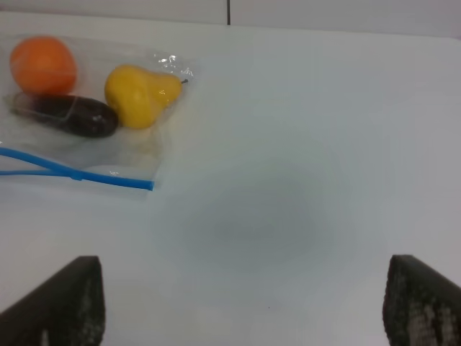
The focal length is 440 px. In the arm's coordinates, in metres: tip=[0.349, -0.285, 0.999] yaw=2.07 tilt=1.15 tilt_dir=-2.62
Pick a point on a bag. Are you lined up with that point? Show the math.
Bag: pixel (87, 116)
Spot straight below the gripper: below the picture
Gap right in the picture ≈ -0.168 m
Gap up in the picture ≈ 0.344 m
Picture right, in the arm's axes = (cos(yaw), sin(yaw)) = (cos(2.07), sin(2.07)) = (-0.479, 0.878)
Picture up, in the arm's axes = (-sin(yaw), cos(yaw)) = (-0.878, -0.479)
Move = gap right × picture right + gap up × picture up = -0.168 × (-0.479, 0.878) + 0.344 × (-0.878, -0.479) = (-0.222, -0.312) m
New position = tip + move = (0.349, -0.285) + (-0.222, -0.312) = (0.127, -0.597) m
Length of the move = √((-0.222)² + (-0.312)²) = 0.383 m
Lined up (within 0.02 m)? 0.383 ≥ 0.02, so no
